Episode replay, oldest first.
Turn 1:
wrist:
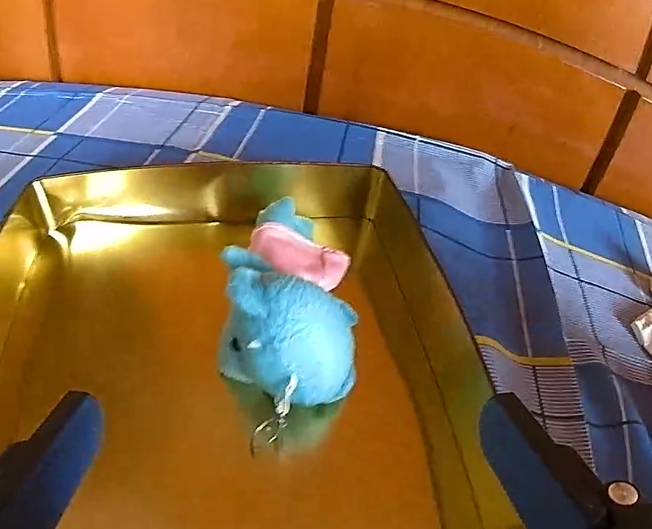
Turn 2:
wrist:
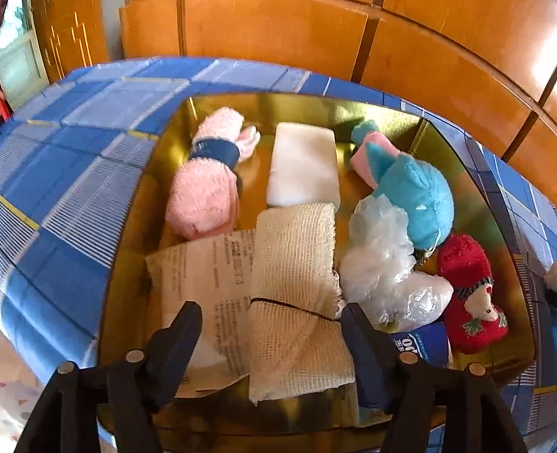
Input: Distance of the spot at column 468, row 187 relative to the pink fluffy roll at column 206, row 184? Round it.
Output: They're about 23 centimeters apart.
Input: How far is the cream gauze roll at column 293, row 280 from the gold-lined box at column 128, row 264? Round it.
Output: The distance is about 9 centimeters.
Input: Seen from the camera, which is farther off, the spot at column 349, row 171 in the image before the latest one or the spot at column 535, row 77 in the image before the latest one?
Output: The spot at column 535, row 77 in the image before the latest one sits farther back.
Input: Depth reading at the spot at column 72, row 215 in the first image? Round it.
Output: 32 centimeters or so.
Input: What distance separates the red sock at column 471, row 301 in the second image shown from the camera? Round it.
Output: I'd say 13 centimeters.
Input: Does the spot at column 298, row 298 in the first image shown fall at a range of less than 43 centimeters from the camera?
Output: Yes
